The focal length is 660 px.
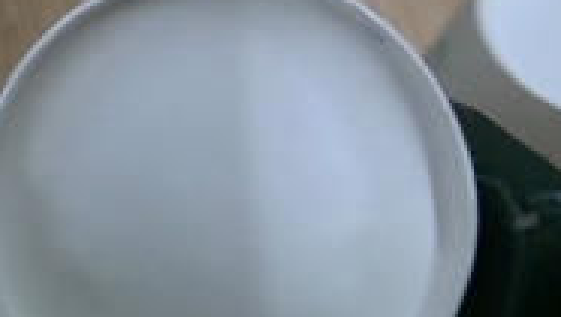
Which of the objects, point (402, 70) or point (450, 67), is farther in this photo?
point (450, 67)

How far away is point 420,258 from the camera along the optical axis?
3.15 inches

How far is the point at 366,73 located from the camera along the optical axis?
79mm

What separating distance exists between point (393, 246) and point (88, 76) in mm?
40

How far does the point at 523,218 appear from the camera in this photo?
0.250 ft

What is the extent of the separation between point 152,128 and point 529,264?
1.69 inches

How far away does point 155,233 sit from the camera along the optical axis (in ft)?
0.249

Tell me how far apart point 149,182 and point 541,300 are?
0.145 feet

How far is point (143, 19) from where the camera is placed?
0.074 meters

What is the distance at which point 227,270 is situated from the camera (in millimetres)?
77

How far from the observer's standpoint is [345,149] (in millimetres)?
79

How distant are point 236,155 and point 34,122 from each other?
24mm

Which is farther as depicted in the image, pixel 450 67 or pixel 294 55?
pixel 450 67

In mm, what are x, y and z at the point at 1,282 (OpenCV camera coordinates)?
(-31, 14, 71)

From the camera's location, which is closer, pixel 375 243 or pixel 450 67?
pixel 375 243

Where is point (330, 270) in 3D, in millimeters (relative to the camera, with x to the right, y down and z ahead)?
(5, 13, 79)

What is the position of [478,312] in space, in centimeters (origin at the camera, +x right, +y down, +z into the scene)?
(2.2, 1.8, 8.4)

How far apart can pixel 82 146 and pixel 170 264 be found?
0.017 m

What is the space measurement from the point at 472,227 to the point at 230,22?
0.114ft

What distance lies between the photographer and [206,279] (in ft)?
0.252

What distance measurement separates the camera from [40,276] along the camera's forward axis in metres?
0.073
